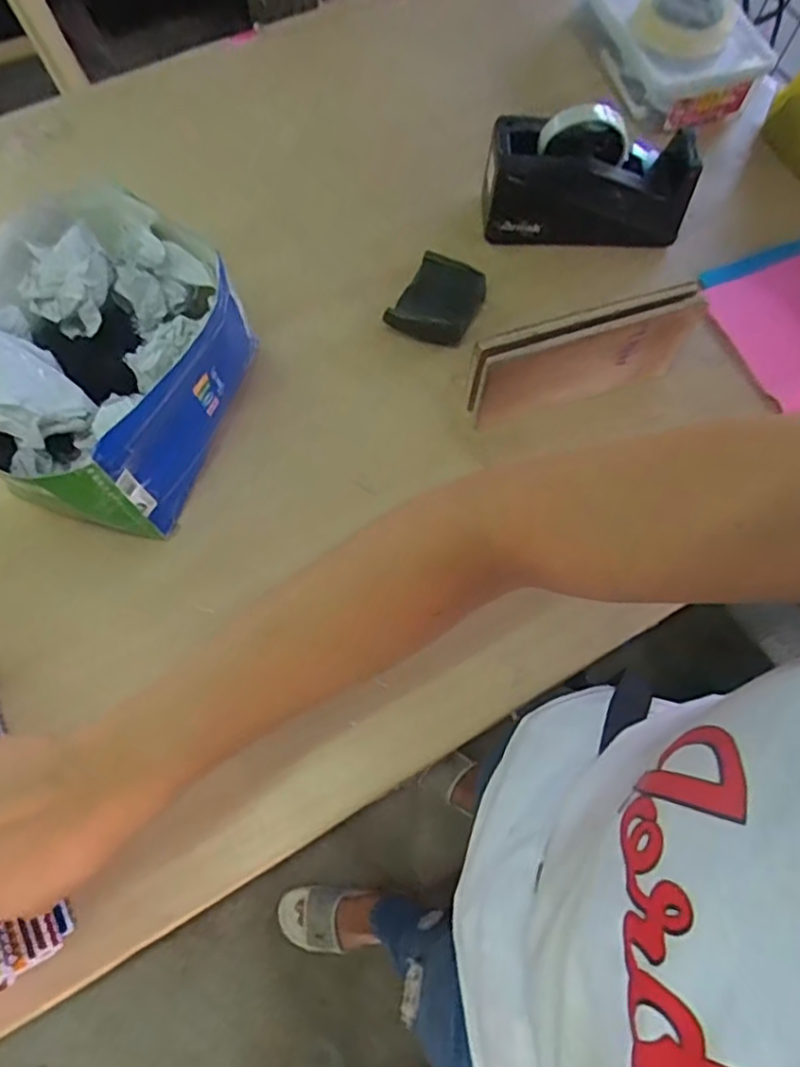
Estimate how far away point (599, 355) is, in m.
0.556
